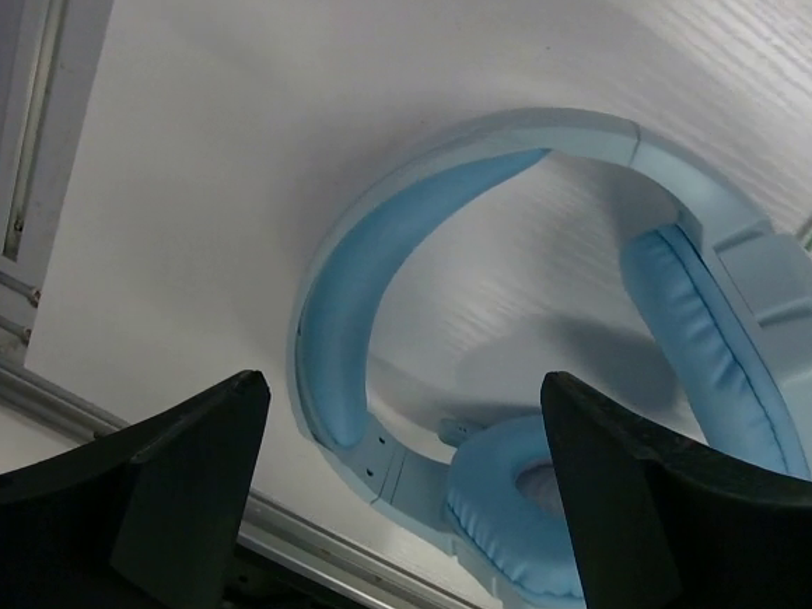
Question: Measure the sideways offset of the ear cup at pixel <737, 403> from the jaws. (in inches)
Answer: right by 3.6 inches

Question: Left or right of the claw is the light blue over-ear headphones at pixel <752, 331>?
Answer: right

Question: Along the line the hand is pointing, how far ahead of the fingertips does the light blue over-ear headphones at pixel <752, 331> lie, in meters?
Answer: 0.009 meters

